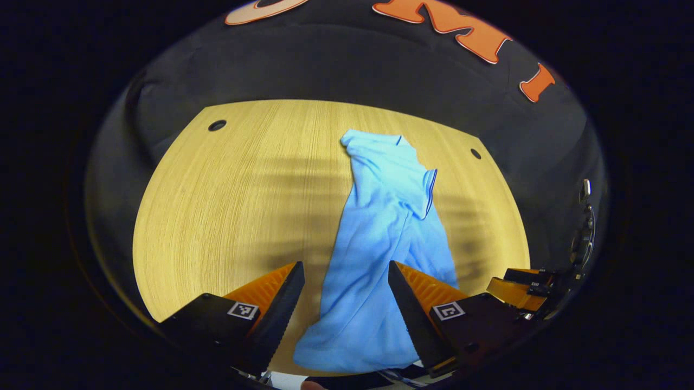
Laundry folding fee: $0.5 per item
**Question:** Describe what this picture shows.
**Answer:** A light blue garment with dark trim lies on a wooden table between two gripper jaws, with orange letters on a dark background behind it.

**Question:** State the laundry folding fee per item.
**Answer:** The laundry folding fee is $0.5 per item.

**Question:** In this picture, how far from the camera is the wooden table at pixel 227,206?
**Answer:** about 25.8 cm

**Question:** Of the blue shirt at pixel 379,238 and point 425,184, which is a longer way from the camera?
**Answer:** point 425,184

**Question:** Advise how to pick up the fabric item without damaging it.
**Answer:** Pinch a fold gently and lift slowly.

